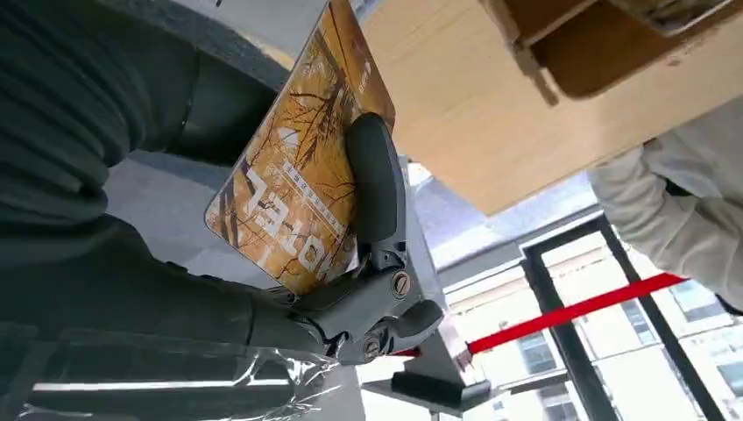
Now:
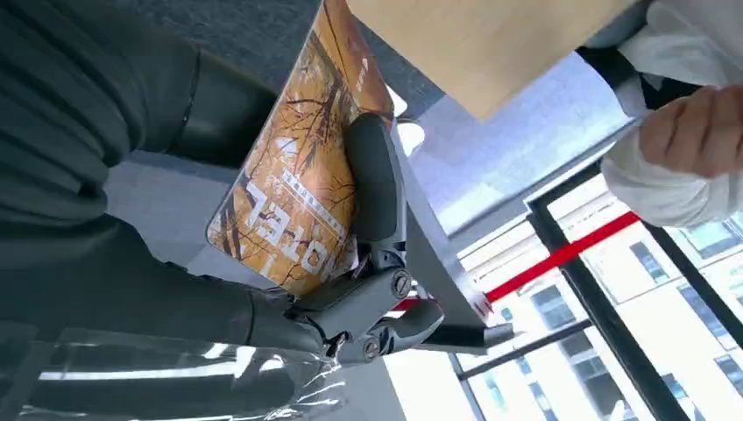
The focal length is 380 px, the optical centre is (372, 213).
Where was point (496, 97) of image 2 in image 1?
[504, 199]
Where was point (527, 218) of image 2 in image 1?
[520, 263]
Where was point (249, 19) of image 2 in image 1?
hidden
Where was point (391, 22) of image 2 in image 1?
[419, 151]
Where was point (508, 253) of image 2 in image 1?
[497, 294]
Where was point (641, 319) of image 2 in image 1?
[619, 380]
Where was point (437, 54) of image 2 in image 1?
[456, 171]
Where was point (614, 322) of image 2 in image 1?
[591, 381]
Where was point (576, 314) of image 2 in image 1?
[556, 364]
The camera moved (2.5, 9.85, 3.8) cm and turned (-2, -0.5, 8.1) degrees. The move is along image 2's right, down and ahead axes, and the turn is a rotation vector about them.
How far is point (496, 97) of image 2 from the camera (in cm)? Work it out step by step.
In image 1: (504, 199)
Lens distortion: small
Corrected for the turn = (504, 199) rotated by (2, 0.5, -8.1) degrees = (504, 167)
Parallax in y = 167 − 97 = 70 px
Pixels from centre = 167 − 213 = -46 px
Depth = (focal length × move down − pixels from centre × move ahead) / parallax = (380 × 9.85 − (-46) × 3.8) / 70 = (3743 − (-174.8)) / 70 = 3917.8 / 70 = 56.0 cm
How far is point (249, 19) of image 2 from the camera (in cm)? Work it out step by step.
In image 1: hidden, so can't triangulate
Depth ≈ 111.9 cm
